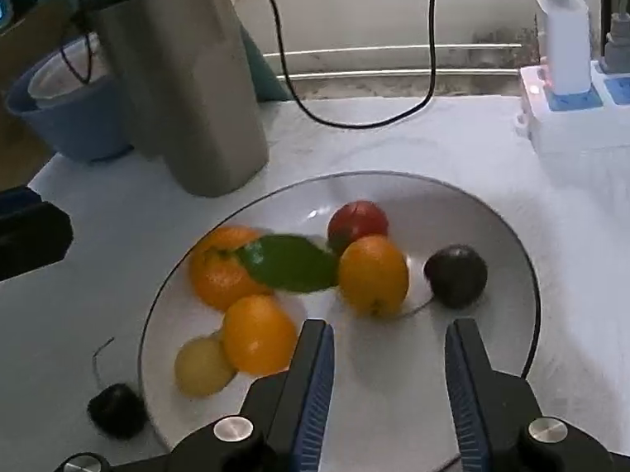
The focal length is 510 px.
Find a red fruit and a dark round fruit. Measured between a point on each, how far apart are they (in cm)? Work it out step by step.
Red fruit: pixel (357, 224), depth ~ 24.2 cm
Dark round fruit: pixel (456, 275), depth ~ 21.4 cm
Difference across the image ~ 4.8 cm
Depth difference = 24.2 - 21.4 = 2.8 cm
Straight-line distance = sqrt(difference across the image**2 + depth difference**2) = sqrt(4.8**2 + 2.8**2) = 5.6 cm
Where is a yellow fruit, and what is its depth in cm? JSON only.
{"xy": [203, 365], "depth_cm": 19.9}
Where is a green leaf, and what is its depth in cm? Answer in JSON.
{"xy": [288, 261], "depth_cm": 22.7}
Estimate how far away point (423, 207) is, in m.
0.253
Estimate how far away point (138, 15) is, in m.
0.242
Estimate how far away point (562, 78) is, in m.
0.294
